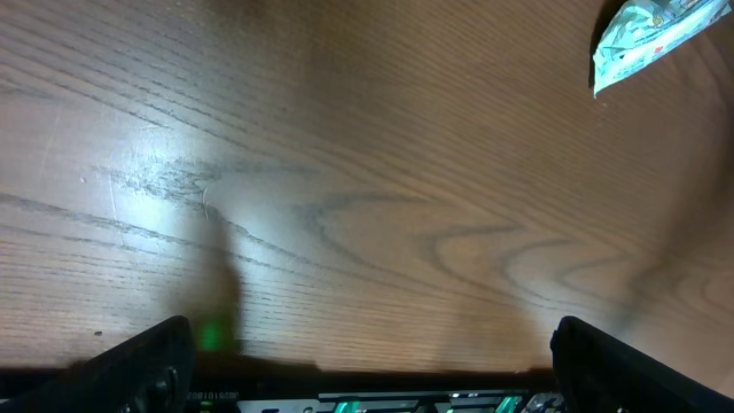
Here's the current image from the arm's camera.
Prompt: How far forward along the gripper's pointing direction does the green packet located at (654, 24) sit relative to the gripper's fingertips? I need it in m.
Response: 0.25 m

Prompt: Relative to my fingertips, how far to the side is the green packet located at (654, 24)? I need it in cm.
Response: Right: 22 cm

